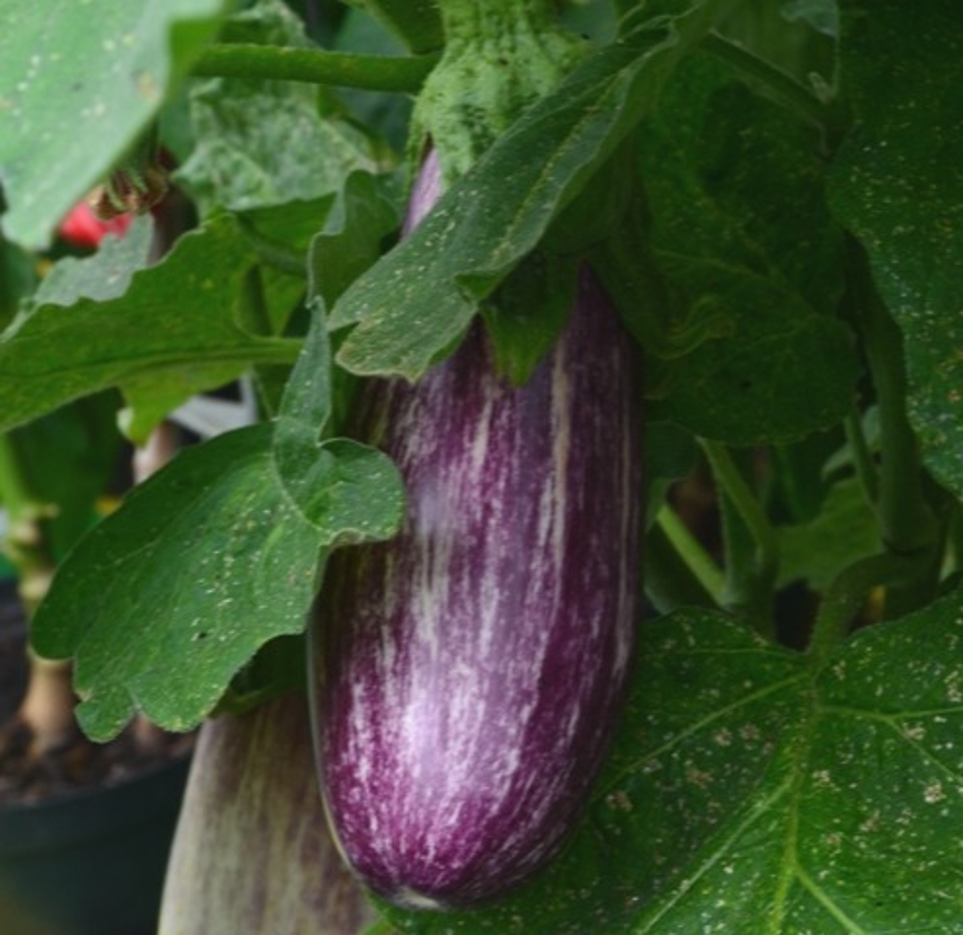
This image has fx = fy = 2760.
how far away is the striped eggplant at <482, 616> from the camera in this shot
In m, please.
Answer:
0.602 m.
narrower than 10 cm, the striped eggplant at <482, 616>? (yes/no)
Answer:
Yes.
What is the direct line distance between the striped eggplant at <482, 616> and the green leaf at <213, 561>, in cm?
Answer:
7.3 cm.
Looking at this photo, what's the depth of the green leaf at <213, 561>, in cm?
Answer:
63.8 cm.
